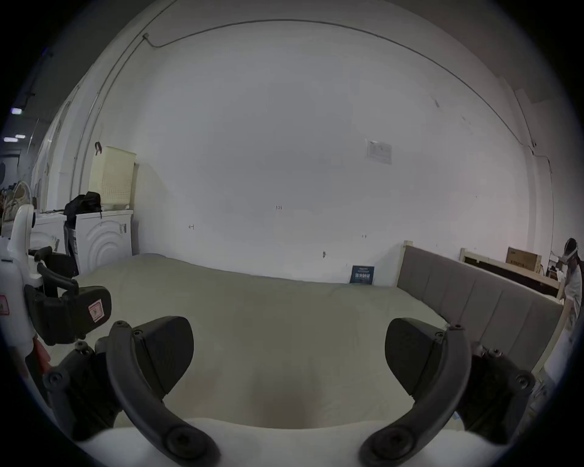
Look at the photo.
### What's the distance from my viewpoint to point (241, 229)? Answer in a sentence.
Looking through the camera, point (241, 229) is about 1133 mm away.

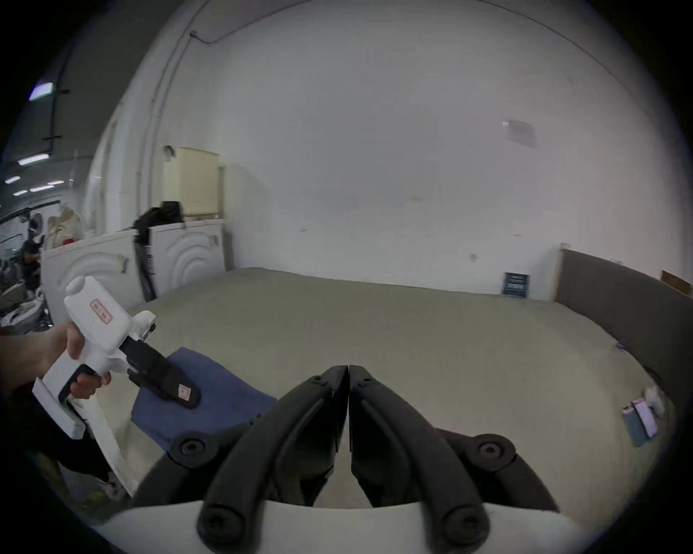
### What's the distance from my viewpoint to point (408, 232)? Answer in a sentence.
Looking through the camera, point (408, 232) is about 1031 mm away.

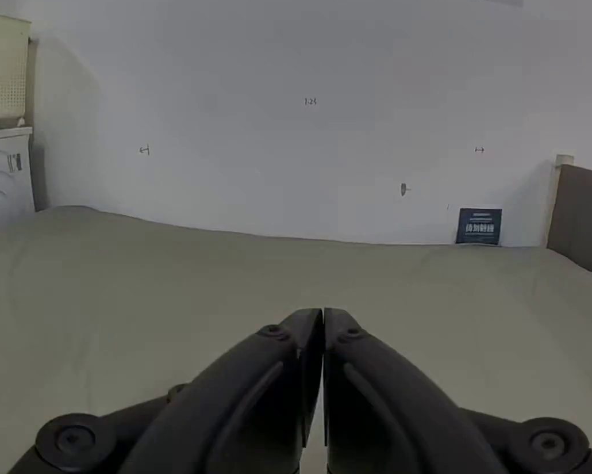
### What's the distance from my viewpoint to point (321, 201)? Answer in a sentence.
Looking through the camera, point (321, 201) is about 1122 mm away.

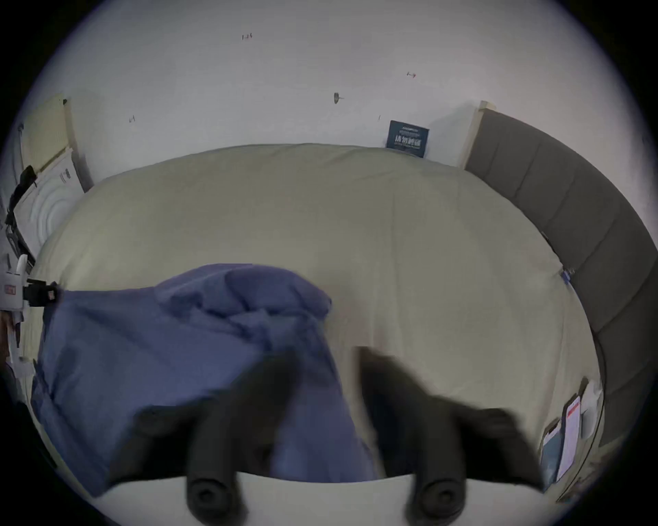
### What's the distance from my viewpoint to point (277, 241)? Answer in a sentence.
Looking through the camera, point (277, 241) is about 218 mm away.

